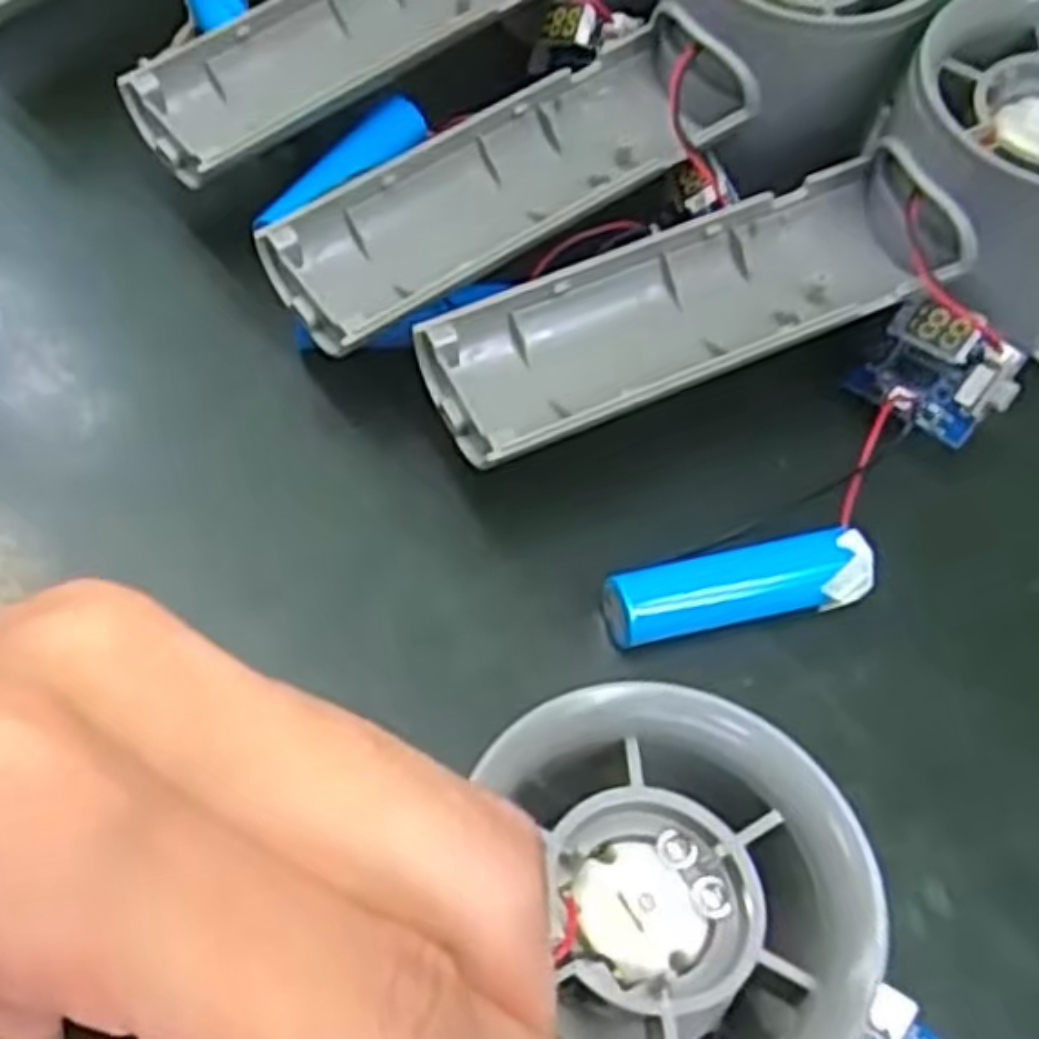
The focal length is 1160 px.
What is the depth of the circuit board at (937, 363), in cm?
24.0
